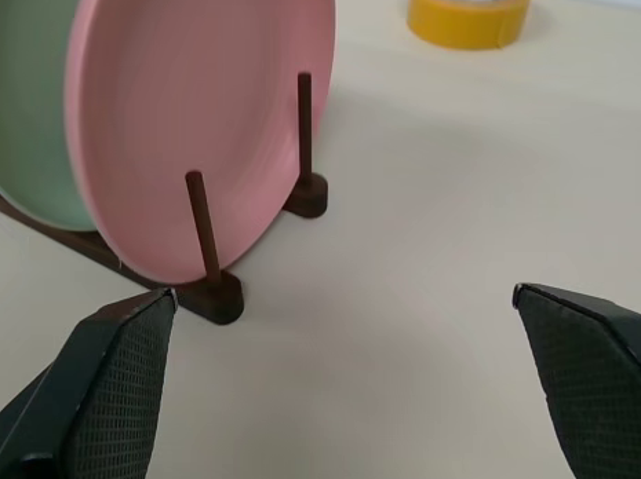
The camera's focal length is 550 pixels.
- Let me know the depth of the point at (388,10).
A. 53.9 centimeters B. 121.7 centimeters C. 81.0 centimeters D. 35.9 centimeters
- A
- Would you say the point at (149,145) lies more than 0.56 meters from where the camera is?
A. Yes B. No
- B
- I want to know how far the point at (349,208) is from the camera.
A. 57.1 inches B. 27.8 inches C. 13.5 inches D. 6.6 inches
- C
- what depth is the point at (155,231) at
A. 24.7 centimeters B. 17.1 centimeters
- A
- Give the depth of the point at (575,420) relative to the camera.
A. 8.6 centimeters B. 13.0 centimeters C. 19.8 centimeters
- A
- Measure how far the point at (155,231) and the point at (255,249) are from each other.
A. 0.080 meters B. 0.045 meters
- A
